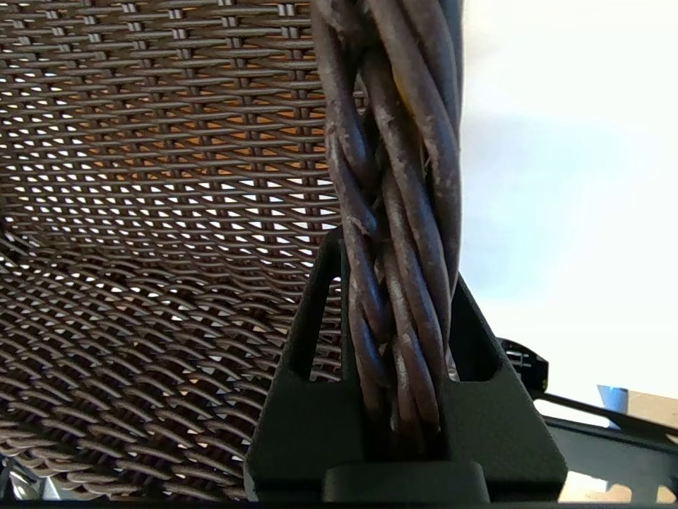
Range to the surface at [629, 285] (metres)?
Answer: 0.359 metres
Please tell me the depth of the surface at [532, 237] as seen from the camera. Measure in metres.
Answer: 0.370 metres
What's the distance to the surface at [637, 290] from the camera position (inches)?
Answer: 14.1 inches
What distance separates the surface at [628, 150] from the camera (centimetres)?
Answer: 33.6 centimetres
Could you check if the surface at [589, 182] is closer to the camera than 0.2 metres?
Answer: nope
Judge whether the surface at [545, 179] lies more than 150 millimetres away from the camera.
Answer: yep
